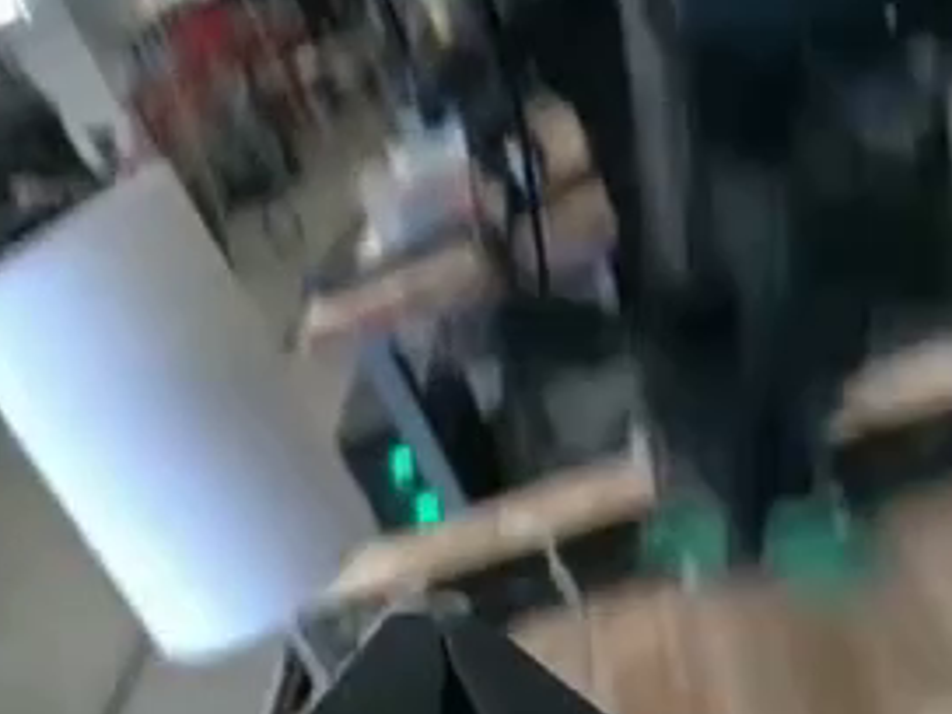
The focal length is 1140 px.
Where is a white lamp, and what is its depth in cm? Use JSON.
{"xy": [110, 337], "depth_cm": 58.6}
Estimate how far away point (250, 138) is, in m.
5.162
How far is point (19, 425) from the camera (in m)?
0.616
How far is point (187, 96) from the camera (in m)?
5.049
